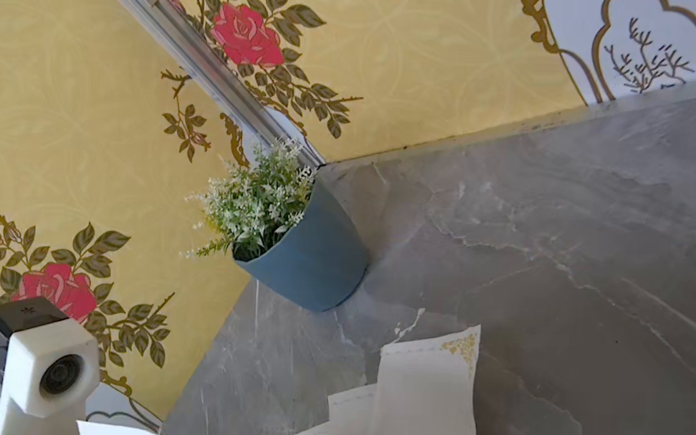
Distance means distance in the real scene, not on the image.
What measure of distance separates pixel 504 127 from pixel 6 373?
0.565 m

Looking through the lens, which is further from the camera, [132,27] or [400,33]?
[132,27]

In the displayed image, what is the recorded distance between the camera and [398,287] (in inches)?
21.58

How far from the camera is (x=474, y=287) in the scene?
48.6cm

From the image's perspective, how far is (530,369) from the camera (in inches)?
15.67

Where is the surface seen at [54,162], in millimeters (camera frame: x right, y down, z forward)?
(-427, -79, 653)

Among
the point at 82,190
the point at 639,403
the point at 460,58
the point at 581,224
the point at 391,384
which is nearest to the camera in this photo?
the point at 639,403

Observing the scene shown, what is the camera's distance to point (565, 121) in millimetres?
568

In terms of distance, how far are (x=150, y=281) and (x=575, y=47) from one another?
0.605 metres

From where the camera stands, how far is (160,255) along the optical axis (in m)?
0.748

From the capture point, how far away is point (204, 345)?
79.3 cm

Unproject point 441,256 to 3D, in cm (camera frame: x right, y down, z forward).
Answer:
(9.1, 4.2, 54.0)

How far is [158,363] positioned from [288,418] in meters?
0.336

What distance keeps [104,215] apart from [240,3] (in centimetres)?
34.3

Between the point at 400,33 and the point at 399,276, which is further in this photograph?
the point at 400,33

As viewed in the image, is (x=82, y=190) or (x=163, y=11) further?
(x=163, y=11)

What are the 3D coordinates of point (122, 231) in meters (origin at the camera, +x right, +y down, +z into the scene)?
(-0.352, 0.018, 0.710)

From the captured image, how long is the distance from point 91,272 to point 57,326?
0.567 meters

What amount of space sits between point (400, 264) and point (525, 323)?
16.8 cm

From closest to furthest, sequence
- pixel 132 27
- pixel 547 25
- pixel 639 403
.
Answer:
pixel 639 403 → pixel 547 25 → pixel 132 27

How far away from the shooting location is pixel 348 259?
22.19 inches

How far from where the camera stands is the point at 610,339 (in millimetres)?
381

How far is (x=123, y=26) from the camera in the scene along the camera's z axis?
72.9cm
